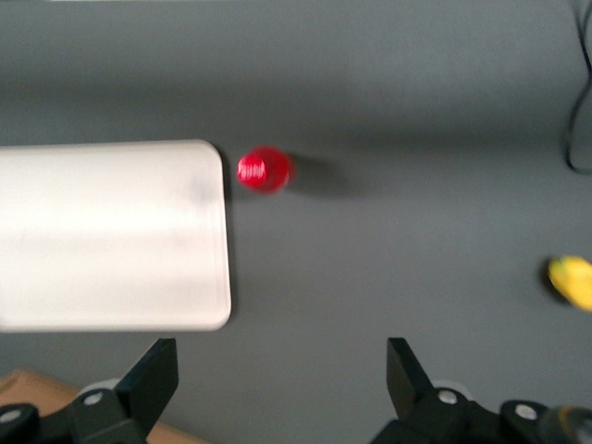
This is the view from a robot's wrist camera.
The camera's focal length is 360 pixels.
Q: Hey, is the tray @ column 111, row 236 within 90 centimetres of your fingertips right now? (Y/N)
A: Y.
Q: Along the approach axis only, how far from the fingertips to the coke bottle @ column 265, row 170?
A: 18.1 centimetres from the fingertips.
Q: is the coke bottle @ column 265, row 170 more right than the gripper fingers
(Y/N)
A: N.
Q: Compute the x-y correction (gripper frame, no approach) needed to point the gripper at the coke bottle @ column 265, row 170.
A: The gripper should go 2.3 centimetres to the left and 7.8 centimetres up.
